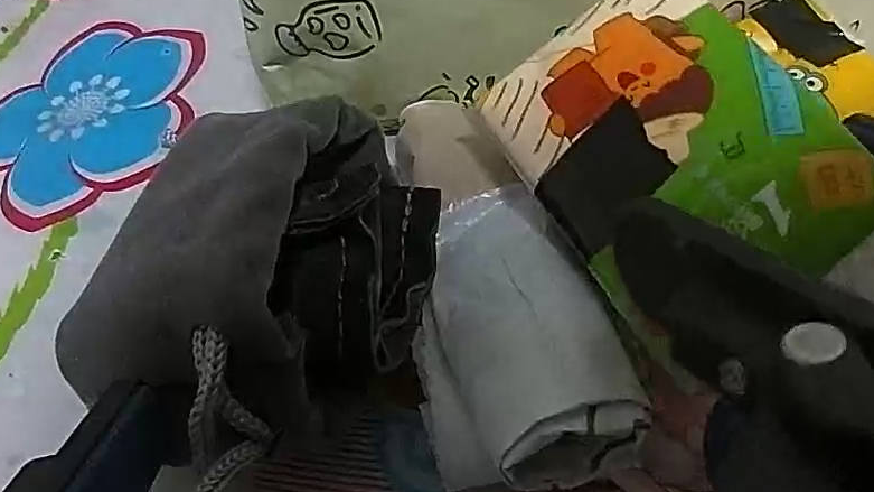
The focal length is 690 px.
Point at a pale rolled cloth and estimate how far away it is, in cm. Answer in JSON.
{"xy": [525, 352], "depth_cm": 11.3}
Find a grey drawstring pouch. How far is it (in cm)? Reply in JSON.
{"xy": [223, 240], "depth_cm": 10.7}
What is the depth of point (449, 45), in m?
0.159
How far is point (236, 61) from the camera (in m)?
0.212
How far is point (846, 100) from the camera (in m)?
0.132
